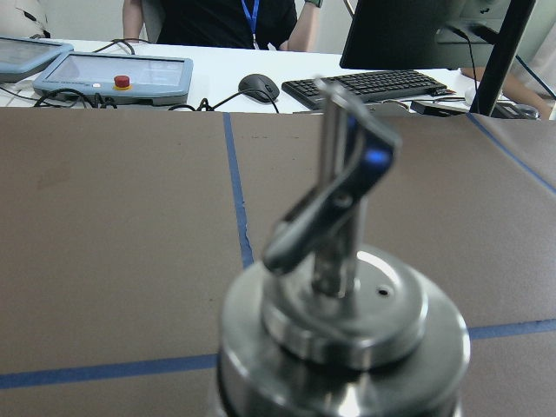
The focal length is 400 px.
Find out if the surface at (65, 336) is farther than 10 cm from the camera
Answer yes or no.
yes
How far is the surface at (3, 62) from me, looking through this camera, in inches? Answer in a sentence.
The surface at (3, 62) is at a depth of 32.7 in.
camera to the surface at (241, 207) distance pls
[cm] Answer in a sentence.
The depth of the surface at (241, 207) is 41.0 cm.
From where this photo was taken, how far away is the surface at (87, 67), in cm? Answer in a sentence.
The camera is separated from the surface at (87, 67) by 87.5 cm.
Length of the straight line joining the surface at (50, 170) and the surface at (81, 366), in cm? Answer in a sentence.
The distance from the surface at (50, 170) to the surface at (81, 366) is 24.6 cm.
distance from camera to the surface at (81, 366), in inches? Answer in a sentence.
From the viewpoint of this photo, the surface at (81, 366) is 10.1 in away.
